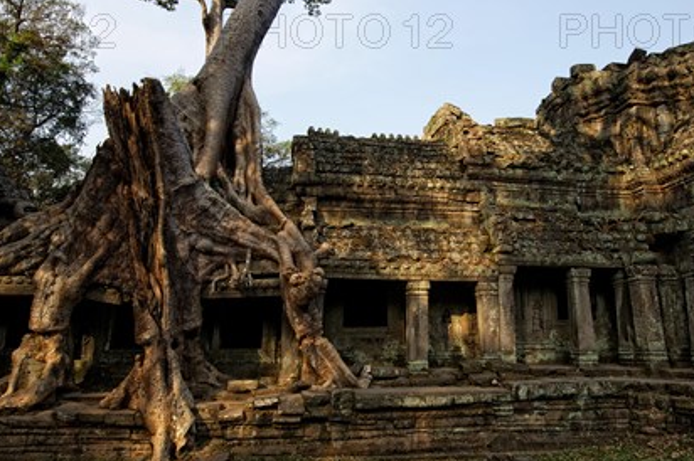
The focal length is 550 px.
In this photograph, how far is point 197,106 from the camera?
1047cm

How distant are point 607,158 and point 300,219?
32.8ft

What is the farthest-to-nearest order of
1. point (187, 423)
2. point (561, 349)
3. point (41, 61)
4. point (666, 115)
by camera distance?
point (41, 61) > point (666, 115) > point (561, 349) > point (187, 423)

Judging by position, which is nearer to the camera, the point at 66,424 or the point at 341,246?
the point at 66,424

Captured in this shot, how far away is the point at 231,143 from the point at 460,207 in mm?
5611

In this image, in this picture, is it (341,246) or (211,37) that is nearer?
(341,246)

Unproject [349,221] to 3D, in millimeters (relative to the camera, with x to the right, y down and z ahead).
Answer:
(77, -220, 12670)

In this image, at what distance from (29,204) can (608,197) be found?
15.3 metres

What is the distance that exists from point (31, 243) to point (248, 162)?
13.3 feet

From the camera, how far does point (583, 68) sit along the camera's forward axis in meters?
17.7

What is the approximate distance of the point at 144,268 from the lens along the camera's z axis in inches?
306

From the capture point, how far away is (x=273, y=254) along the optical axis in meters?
8.25

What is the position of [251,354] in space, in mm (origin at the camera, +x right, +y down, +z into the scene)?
(-2048, 2688, 12330)

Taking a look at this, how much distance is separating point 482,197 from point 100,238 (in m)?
8.44

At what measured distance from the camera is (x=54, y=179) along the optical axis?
24459 millimetres

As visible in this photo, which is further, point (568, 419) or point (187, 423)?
point (568, 419)

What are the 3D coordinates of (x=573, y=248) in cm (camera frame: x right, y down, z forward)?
(490, 38, 1162)

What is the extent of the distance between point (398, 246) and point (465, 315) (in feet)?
9.89

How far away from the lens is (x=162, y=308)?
7.66 m

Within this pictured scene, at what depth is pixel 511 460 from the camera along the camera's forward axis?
20.8ft

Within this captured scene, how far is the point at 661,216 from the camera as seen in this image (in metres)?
11.9

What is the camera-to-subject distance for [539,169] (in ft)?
45.4

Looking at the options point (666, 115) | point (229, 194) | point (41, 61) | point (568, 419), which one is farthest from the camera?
point (41, 61)
